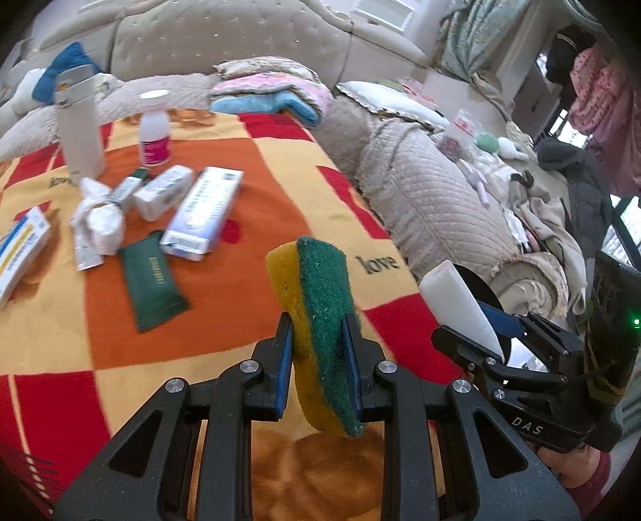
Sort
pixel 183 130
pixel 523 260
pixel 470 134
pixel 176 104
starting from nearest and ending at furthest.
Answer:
pixel 183 130
pixel 523 260
pixel 176 104
pixel 470 134

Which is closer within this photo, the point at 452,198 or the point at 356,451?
the point at 356,451

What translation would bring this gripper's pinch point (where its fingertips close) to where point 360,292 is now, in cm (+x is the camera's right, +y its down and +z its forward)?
(4.5, -0.3, 11.9)

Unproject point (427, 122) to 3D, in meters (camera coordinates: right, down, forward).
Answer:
(0.665, -0.844, 1.210)

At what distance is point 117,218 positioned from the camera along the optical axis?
6.94 inches

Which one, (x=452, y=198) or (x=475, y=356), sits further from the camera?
(x=452, y=198)

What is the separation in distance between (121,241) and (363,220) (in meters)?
0.295

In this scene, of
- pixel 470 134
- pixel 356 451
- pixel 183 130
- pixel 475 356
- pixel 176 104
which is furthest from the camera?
pixel 470 134

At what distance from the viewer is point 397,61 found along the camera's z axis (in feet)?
4.241

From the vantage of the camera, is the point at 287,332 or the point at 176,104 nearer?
the point at 287,332

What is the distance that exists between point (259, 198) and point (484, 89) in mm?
1727

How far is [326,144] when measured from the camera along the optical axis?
3.356ft

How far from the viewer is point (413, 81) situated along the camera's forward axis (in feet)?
4.232

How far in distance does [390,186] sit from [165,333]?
1040mm

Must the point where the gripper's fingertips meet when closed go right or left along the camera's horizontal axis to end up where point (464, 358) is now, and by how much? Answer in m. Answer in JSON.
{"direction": "right", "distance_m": 0.091}

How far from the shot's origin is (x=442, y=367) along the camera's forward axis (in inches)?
8.73

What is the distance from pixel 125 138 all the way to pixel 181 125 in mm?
110

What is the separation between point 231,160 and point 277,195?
0.104 meters

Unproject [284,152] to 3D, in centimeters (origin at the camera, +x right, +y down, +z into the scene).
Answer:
(-5.3, -17.8, 37.4)

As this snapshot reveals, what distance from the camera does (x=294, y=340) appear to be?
0.106m

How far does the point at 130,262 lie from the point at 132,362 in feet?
0.303

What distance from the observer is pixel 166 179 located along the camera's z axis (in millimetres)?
227

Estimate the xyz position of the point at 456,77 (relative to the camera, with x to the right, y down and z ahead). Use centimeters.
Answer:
(104.8, -138.2, 123.5)

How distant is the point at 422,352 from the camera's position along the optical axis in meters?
0.226

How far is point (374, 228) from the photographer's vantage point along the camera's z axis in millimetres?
325

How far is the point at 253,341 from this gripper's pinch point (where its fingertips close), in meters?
0.082

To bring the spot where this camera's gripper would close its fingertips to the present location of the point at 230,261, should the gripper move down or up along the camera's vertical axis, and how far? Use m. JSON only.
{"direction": "up", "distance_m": 0.036}
